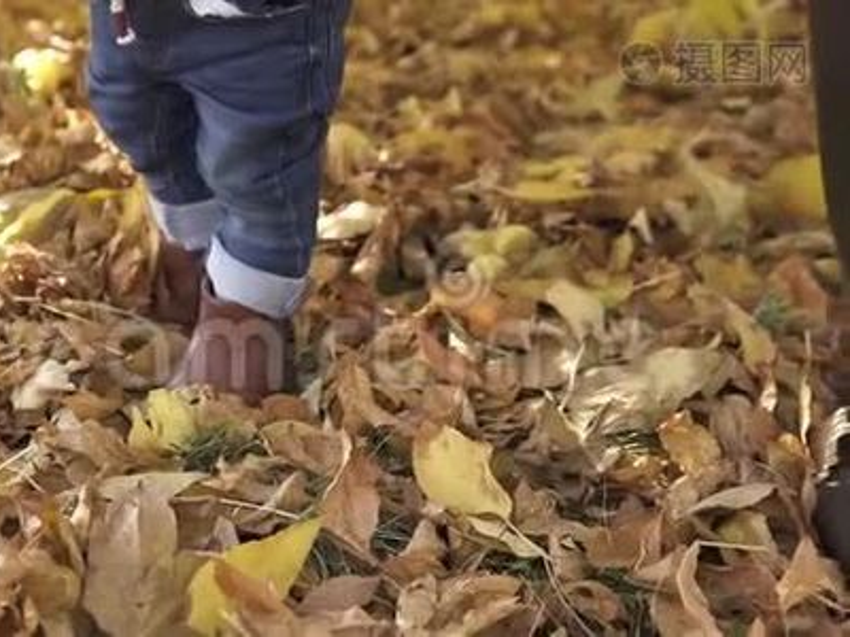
**Question:** Of the spot at (x=41, y=153) and the dark shoe at (x=239, y=351), which one is farther from the camera?
**Answer:** The spot at (x=41, y=153).

**Question:** From the camera, how far is the spot at (x=177, y=13)?
**Answer:** 7.6 ft.

**Question:** How far from the camera would you say the denim jeans cuff at (x=253, y=285) is?
**Answer:** 8.0 ft.

**Question:** i need the depth for the fallen leaf at (x=353, y=502)
**Answer:** 7.5 ft.

**Question:** So how far away from us is the spot at (x=804, y=408) in this picture?
**Answer:** 7.9 ft.

**Question:** How far from the fallen leaf at (x=353, y=502) is the denim jeans cuff at (x=253, y=285)?
**Answer:** 0.8 ft.

